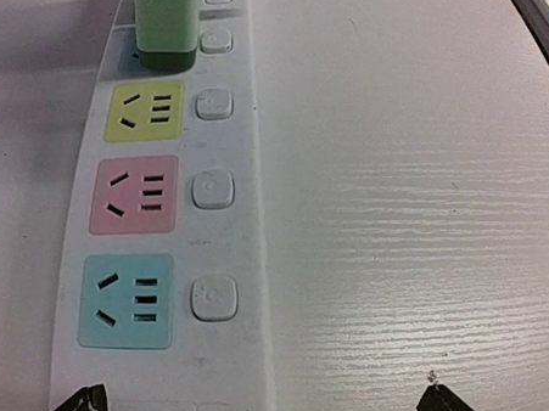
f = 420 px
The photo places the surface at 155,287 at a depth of 0.135 m.
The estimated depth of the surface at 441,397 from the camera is 0.085 m.
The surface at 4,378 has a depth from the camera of 0.143 m.
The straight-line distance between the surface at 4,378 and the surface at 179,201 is 0.113 m.
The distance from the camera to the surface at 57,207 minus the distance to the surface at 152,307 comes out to 0.049 m.
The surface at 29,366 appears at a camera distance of 0.147 m.
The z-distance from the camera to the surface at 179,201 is 0.151 m.
